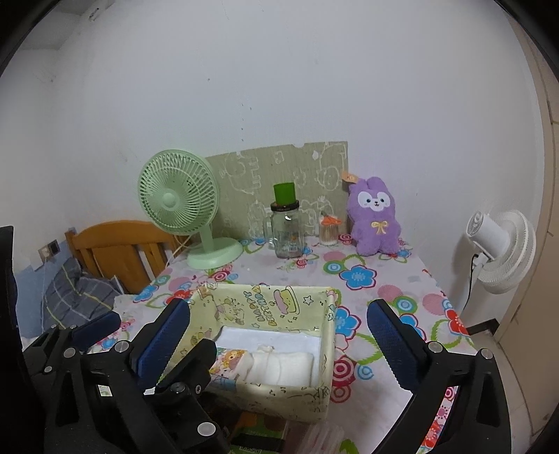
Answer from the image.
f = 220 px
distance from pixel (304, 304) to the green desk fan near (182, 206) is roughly 338 mm
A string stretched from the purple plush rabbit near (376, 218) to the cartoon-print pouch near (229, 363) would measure 452 mm.
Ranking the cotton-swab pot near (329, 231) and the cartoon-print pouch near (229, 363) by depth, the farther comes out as the cotton-swab pot.
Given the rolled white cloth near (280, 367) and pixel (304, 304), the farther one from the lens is pixel (304, 304).
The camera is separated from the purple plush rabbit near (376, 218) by 494 mm.
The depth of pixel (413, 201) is 575 mm.
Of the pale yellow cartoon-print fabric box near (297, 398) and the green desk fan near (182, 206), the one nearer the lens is the pale yellow cartoon-print fabric box.
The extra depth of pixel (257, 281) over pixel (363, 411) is 298 mm.
